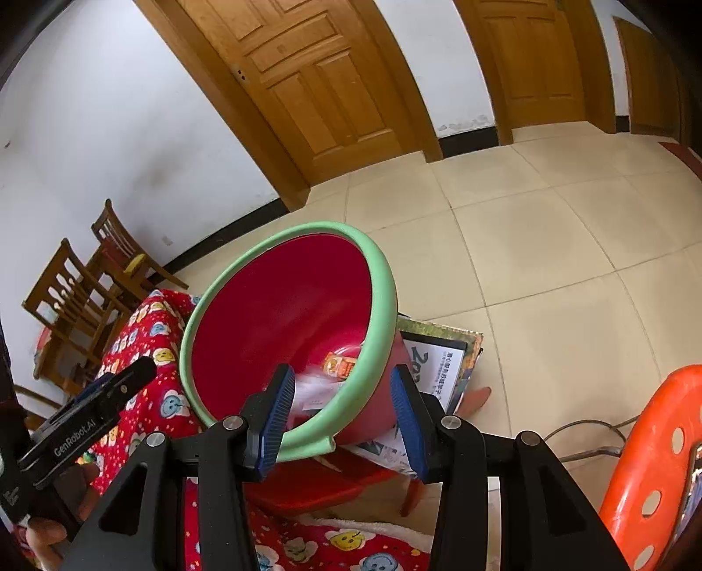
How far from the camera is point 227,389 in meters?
0.301

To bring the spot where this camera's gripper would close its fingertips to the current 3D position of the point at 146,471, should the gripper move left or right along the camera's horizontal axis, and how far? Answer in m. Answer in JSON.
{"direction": "left", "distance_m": 0.061}

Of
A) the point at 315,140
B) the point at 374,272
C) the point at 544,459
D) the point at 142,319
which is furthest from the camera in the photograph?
the point at 315,140

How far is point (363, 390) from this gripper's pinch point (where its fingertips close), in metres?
0.060

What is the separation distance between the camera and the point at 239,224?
5.699 ft

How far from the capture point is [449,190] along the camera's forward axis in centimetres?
109.3

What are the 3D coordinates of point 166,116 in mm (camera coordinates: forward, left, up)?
(1054, 1056, 1088)

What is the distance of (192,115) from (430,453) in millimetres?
1737

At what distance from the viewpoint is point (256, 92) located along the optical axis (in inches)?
46.84

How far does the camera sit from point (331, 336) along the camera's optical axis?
45.3cm

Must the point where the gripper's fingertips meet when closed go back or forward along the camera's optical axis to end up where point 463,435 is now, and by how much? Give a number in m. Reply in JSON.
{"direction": "back", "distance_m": 0.061}

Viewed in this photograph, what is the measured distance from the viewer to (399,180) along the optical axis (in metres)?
1.318

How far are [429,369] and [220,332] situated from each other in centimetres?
30.6

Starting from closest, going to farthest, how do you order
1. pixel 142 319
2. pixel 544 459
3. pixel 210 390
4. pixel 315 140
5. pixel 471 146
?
pixel 544 459 → pixel 210 390 → pixel 142 319 → pixel 471 146 → pixel 315 140

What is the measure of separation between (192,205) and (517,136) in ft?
7.045

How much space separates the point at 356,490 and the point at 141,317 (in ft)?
1.422

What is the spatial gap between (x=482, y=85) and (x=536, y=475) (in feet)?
5.030

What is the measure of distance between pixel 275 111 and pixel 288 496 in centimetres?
175.3

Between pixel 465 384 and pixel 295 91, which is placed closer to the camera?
pixel 465 384

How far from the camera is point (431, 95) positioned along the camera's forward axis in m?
1.002

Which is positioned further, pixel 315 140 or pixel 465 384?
pixel 315 140

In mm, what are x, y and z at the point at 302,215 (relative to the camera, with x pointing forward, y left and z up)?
(1551, 254, 511)

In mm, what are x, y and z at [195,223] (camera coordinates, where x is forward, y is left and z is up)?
(1737, 1105, 570)

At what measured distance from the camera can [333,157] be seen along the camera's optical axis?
5.082 ft

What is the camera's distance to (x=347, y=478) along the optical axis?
0.941 feet

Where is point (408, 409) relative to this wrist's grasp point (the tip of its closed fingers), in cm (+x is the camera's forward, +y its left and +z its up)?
(-4.2, -2.1, -0.1)

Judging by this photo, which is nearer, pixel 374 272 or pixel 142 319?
pixel 374 272
